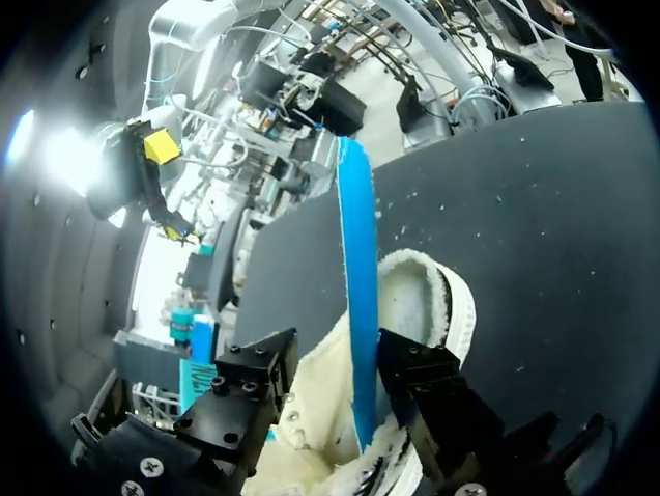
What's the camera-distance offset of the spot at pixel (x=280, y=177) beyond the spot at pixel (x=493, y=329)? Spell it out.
two hundred twenty-one centimetres
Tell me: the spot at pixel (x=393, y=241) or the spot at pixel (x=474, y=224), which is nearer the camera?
the spot at pixel (x=474, y=224)
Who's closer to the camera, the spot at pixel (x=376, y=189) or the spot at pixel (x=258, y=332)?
the spot at pixel (x=376, y=189)
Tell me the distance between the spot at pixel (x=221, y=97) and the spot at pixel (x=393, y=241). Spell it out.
six hundred twenty-seven centimetres
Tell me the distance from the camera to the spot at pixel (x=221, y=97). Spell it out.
four hundred sixteen centimetres
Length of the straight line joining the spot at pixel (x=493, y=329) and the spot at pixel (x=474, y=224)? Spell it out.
eight centimetres
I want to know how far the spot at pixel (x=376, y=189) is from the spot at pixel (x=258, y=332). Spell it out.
thirty-six centimetres
